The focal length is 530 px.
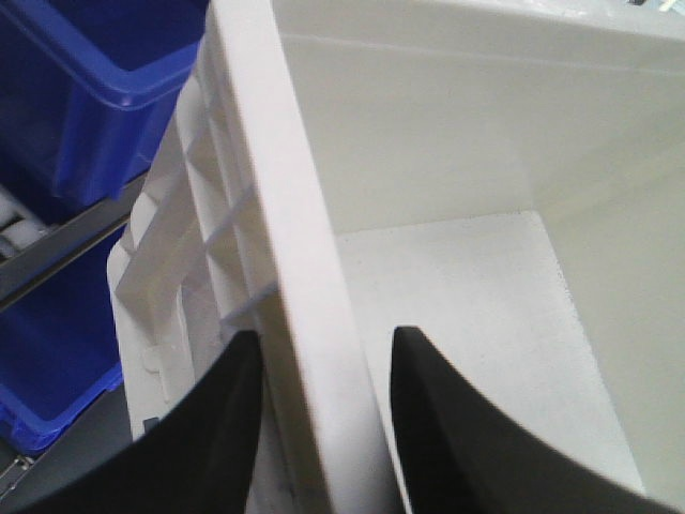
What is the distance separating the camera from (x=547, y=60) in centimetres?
23.7

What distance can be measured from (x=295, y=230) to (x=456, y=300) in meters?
0.29

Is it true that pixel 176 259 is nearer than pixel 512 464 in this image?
No

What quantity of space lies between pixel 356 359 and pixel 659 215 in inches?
13.94

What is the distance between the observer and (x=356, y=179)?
30.2 cm

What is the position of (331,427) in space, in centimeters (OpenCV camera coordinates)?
(0.0, 3.6, 10.1)

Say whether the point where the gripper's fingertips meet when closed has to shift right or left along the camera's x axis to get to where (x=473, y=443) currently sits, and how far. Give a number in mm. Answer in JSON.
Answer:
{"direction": "right", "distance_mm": 20}

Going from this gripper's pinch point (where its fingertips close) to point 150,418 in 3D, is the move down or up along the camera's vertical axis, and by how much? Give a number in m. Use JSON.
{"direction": "down", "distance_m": 0.056}

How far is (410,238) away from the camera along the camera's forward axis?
0.39m

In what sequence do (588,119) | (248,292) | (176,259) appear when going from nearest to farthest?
(248,292) < (176,259) < (588,119)

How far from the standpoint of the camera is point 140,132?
1.153 ft

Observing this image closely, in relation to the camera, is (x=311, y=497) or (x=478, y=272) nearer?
(x=311, y=497)

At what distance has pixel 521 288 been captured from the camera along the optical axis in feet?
1.37

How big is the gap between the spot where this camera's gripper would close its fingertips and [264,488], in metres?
0.04

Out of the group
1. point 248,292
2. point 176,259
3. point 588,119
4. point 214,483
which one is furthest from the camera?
point 588,119

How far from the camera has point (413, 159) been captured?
1.010ft

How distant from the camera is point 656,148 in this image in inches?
14.12

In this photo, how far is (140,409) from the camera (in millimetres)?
257

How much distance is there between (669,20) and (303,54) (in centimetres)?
17.7

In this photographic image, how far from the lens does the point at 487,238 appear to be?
1.380 feet

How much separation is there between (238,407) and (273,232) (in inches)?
1.41

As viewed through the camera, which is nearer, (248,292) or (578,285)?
(248,292)

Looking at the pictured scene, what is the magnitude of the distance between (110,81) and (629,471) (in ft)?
1.47

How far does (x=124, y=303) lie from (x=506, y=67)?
0.23 metres

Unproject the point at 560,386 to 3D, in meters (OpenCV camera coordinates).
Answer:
(0.174, 0.112, 0.400)

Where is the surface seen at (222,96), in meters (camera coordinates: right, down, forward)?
(-0.028, -0.037, 0.139)

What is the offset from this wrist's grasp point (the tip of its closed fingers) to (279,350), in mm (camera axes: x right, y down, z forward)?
(-11, -4, 1)
